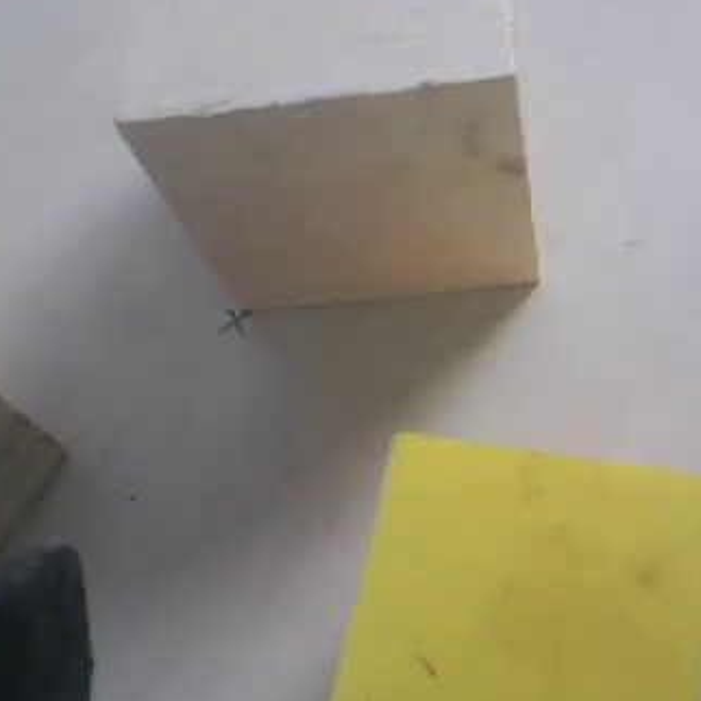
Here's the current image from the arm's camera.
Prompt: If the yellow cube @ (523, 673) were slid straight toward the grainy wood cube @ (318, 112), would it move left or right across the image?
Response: Left.

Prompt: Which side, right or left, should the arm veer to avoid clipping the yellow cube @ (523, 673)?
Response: Left.

